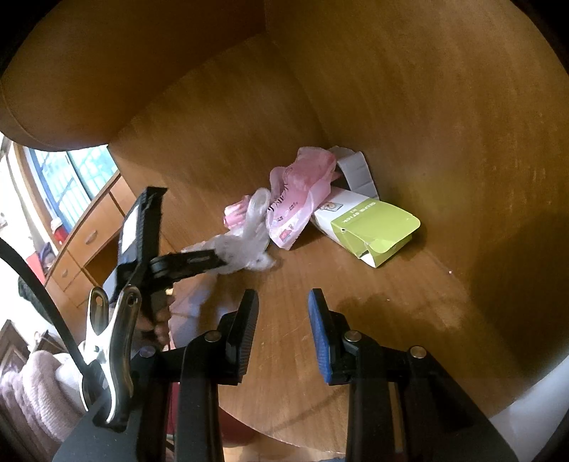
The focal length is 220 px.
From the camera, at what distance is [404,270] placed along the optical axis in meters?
0.171

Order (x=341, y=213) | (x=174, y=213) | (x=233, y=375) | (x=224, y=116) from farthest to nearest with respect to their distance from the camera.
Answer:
(x=174, y=213) > (x=224, y=116) > (x=341, y=213) > (x=233, y=375)

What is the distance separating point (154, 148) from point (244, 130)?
181 millimetres

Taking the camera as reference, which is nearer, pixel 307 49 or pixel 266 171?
pixel 307 49

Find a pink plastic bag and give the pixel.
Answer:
(299, 199)

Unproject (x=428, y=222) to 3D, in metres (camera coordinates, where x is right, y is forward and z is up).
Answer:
(0.120, 0.157, 0.013)

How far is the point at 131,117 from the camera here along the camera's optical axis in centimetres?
29.3

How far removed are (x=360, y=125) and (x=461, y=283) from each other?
18.1 centimetres

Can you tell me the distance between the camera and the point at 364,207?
7.96 inches

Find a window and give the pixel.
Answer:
(68, 178)

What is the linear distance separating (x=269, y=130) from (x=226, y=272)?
9.81 inches

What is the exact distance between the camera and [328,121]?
30.1cm

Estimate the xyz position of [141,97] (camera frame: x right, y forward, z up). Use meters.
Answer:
(-0.247, 0.254, 0.239)

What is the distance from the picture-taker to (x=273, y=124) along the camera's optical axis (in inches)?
13.65

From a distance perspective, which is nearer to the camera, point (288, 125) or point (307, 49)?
point (307, 49)

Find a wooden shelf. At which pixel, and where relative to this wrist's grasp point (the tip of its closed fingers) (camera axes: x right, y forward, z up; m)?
(373, 306), offset (0.070, 0.032, -0.018)

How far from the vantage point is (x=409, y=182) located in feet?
0.535

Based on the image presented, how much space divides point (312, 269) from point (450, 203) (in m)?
0.157

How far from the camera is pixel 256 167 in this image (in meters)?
0.383

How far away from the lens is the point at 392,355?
7.0cm
